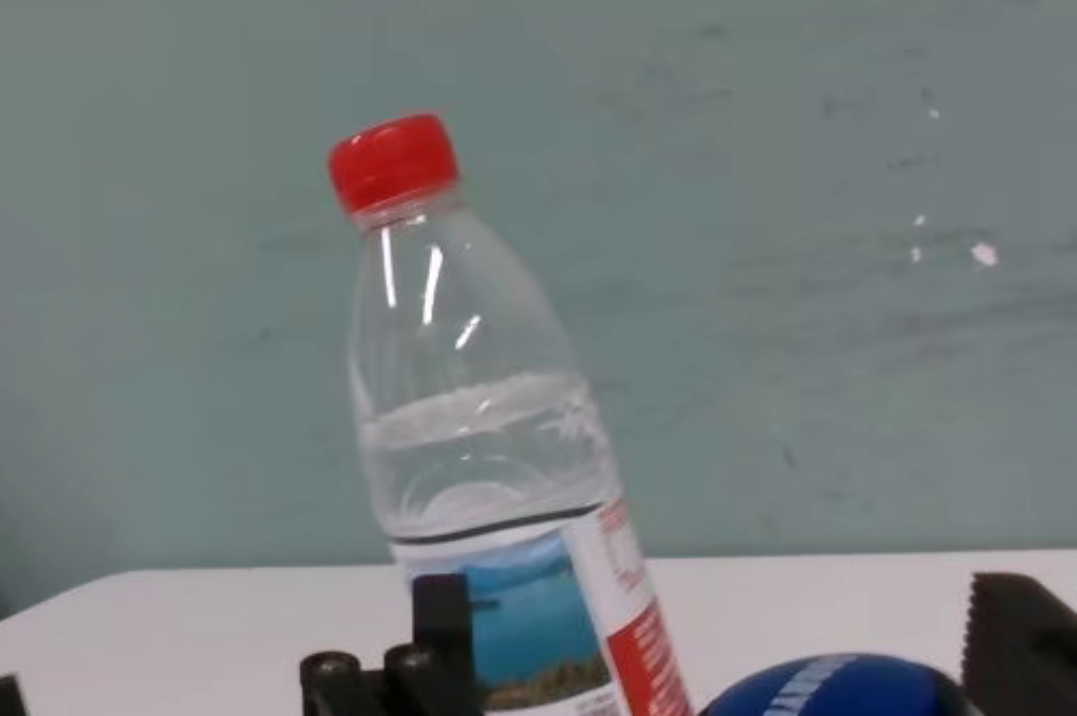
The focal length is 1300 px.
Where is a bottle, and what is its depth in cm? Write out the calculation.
Position in the image: (488, 469)
Edge pixels: (367, 485), (595, 409)
Apparent span = sqrt((595 - 367)**2 + (485 - 409)**2) = 240 px
Physical span ~ 6.1 cm
Depth = focal length * physical span / apparent span = 1300 * 6.1 / 240 = 33.0 cm
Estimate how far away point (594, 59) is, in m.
0.60
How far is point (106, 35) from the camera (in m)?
0.85
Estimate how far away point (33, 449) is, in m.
1.11
